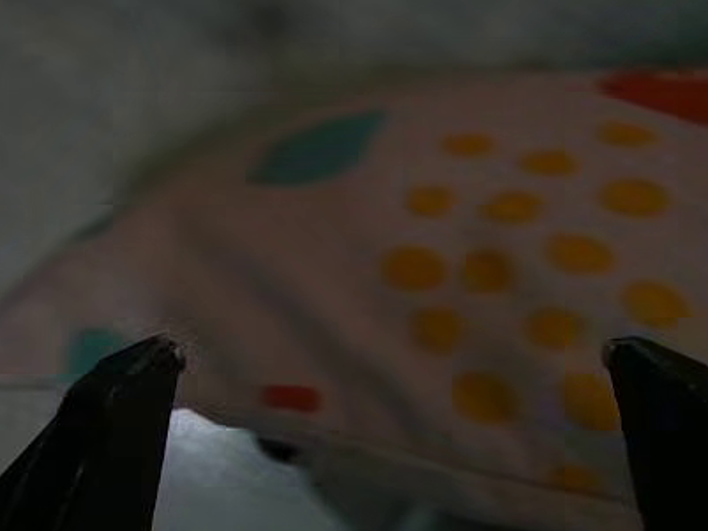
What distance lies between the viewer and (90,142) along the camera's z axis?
1.864 ft

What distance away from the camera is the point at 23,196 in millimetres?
560

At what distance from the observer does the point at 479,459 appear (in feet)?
0.610

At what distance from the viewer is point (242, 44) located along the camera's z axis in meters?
0.585

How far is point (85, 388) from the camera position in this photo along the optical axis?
0.087m

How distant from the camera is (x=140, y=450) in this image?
94mm

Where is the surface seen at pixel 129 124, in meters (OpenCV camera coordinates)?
(-0.178, -0.112, 0.573)

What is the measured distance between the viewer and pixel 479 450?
0.617 ft

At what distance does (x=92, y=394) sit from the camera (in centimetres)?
8.6

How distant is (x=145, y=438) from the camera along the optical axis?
0.096 meters

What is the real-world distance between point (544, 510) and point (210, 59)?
19.57 inches

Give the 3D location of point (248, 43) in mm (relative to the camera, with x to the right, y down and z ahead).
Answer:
(-86, -180, 586)

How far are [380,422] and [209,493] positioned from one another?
475 millimetres

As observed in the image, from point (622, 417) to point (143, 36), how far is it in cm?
54.8

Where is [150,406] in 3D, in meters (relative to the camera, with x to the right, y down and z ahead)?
(-0.028, 0.020, 0.099)
